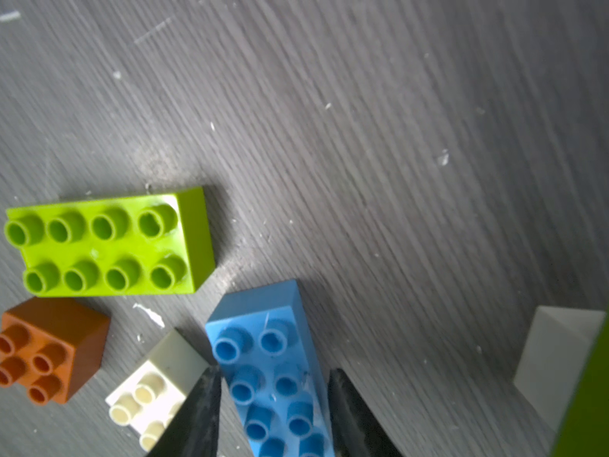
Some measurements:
Prompt: If the lime green brick at (124, 244) is handed over to where the blue brick at (258, 334) sits, which way does it travel in the image, right or left?
Response: right

Prompt: If this photo were rotated 90 degrees clockwise, would the blue brick at (258, 334) end up below or above the lime green brick at (124, 244)?
Response: below

